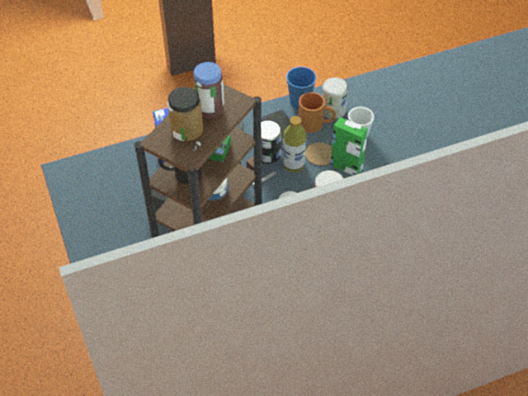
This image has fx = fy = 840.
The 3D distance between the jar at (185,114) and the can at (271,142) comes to 0.55 m.
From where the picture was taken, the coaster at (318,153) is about 2.47 m away.
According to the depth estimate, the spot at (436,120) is 2.55 m from the camera.
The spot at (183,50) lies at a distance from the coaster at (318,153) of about 1.42 m.
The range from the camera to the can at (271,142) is 2.37 m.
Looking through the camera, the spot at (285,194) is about 2.36 m away.
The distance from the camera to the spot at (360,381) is 2.43 m.
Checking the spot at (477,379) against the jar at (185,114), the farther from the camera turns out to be the spot at (477,379).
